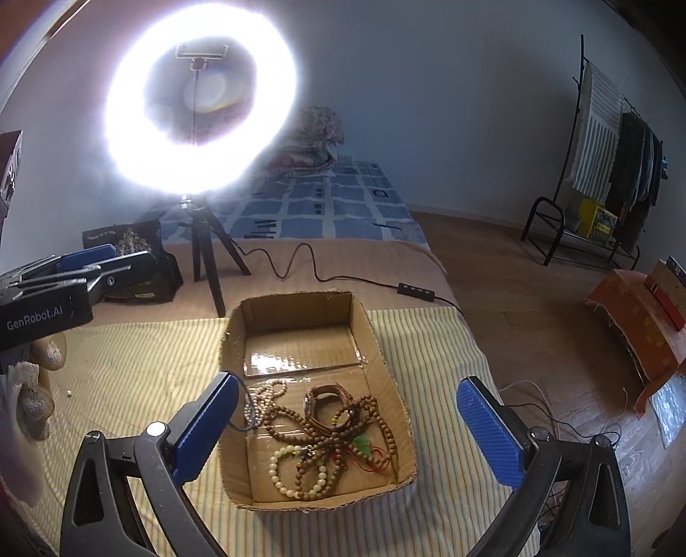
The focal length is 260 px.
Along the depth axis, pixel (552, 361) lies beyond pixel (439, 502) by 22.0 in.
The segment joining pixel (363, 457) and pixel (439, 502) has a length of 4.2 in.
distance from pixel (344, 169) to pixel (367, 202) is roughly 19.1 in
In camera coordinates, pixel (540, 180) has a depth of 57.7 in.
